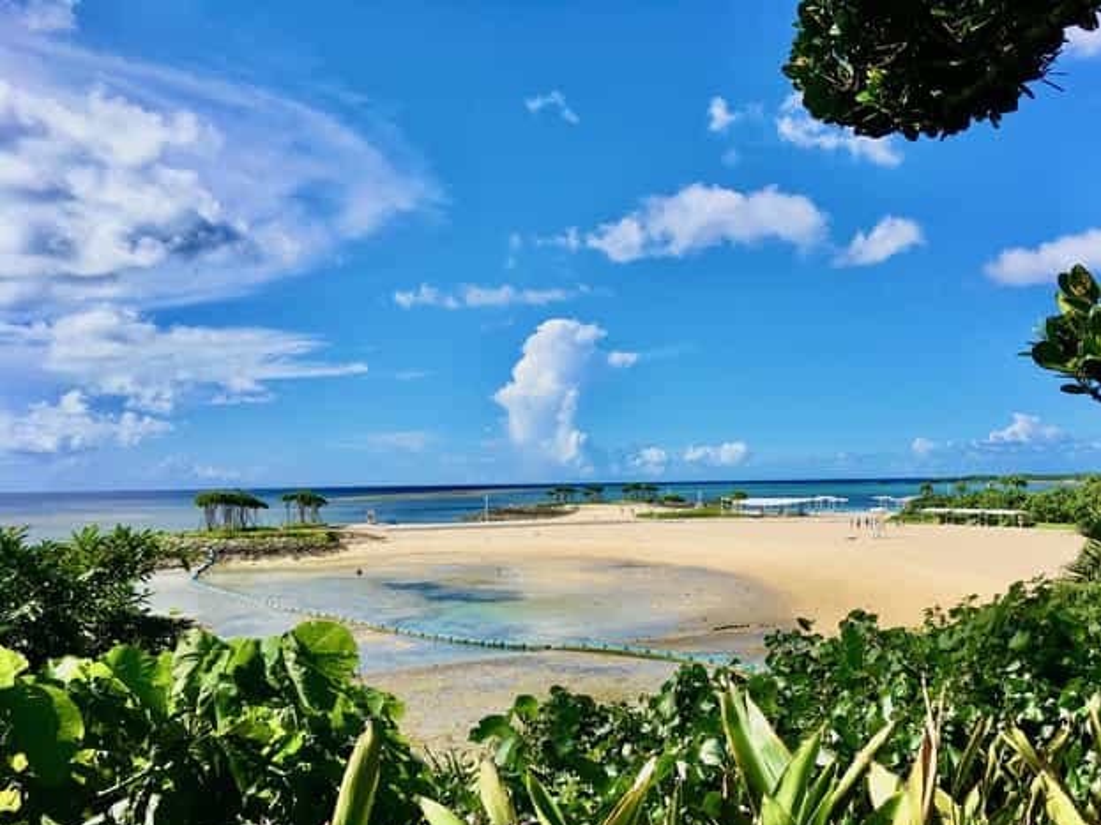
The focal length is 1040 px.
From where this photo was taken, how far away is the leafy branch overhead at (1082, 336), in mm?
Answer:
Approximately 2843 millimetres.
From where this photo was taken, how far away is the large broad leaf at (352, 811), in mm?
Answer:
Approximately 2069 millimetres.
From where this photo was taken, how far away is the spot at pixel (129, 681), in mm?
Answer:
Approximately 2254 millimetres.
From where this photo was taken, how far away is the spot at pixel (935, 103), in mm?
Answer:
Approximately 2981 millimetres.
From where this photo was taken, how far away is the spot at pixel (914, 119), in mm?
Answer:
Approximately 3000 millimetres.
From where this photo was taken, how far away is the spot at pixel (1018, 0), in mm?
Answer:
Approximately 2793 millimetres.
